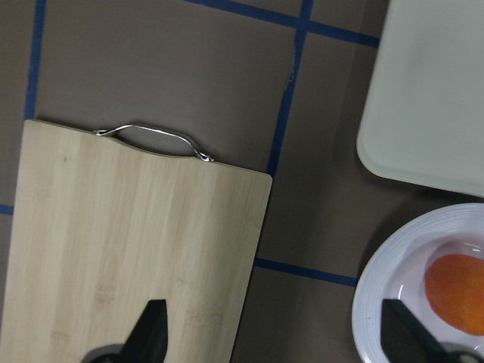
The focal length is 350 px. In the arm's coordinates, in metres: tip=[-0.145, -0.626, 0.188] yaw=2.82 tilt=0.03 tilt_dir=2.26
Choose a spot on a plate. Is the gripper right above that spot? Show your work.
Plate: pixel (449, 230)
Where the gripper would land: (253, 216)
Error right in the image: about 0.187 m
Error up in the image: about -0.015 m
Image right, in the arm's axes = (cos(yaw), sin(yaw)) = (cos(2.82), sin(2.82)) = (-0.949, 0.316)
Image up, in the arm's axes = (-sin(yaw), cos(yaw)) = (-0.316, -0.949)
Move = error right * image right + error up * image up = 0.187 * (-0.949, 0.316) + (-0.015) * (-0.316, -0.949) = (-0.173, 0.073) m
Target = tip + move = (-0.145, -0.626) + (-0.173, 0.073) = (-0.318, -0.553) m
Length of the move = sqrt((-0.173)^2 + 0.073^2) = 0.188 m
Lined up (within 0.02 m)? 0.188 >= 0.02, so no
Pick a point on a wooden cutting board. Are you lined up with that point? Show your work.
Wooden cutting board: pixel (122, 226)
Where the gripper would land: (253, 216)
Error right in the image: about -0.131 m
Error up in the image: about -0.007 m
Image right, in the arm's axes = (cos(yaw), sin(yaw)) = (cos(2.82), sin(2.82)) = (-0.949, 0.316)
Image up, in the arm's axes = (-sin(yaw), cos(yaw)) = (-0.316, -0.949)
Move = error right * image right + error up * image up = -0.131 * (-0.949, 0.316) + (-0.007) * (-0.316, -0.949) = (0.127, -0.035) m
Target = tip + move = (-0.145, -0.626) + (0.127, -0.035) = (-0.018, -0.661) m
Length of the move = sqrt(0.127^2 + (-0.035)^2) = 0.132 m
Lined up (within 0.02 m)? 0.132 >= 0.02, so no
